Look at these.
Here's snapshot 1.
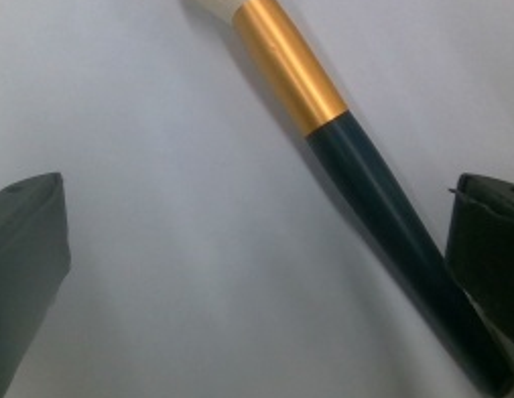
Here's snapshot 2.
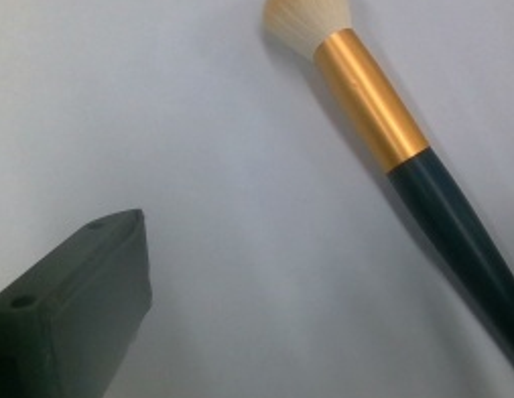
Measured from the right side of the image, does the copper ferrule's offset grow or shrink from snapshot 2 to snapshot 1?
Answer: grow
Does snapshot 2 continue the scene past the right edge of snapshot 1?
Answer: no
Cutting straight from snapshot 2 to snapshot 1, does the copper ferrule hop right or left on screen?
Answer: left
